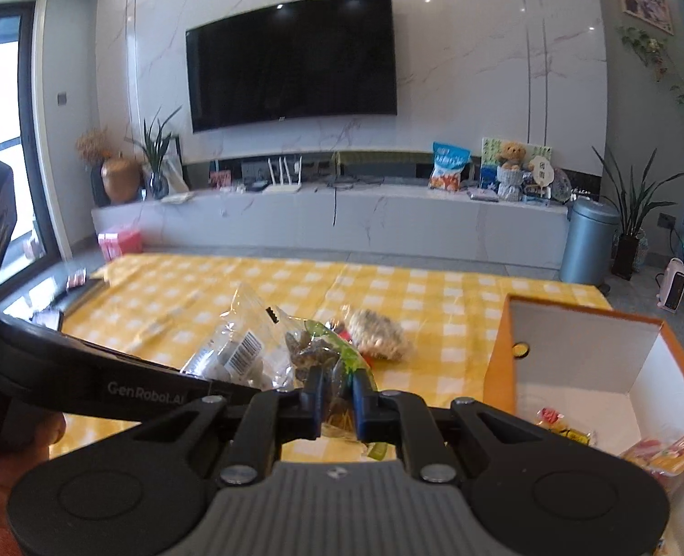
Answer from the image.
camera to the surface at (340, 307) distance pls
The camera is separated from the surface at (340, 307) by 525 millimeters.
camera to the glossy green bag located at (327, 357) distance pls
The camera is separated from the glossy green bag located at (327, 357) by 134 millimeters.
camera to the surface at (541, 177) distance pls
The camera is separated from the surface at (541, 177) by 1464 millimeters.
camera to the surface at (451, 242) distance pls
The camera is separated from the surface at (451, 242) by 1588 millimeters.
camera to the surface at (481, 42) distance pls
The camera is separated from the surface at (481, 42) by 1319 millimeters.
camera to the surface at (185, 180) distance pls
The camera is separated from the surface at (185, 180) by 2105 millimeters.
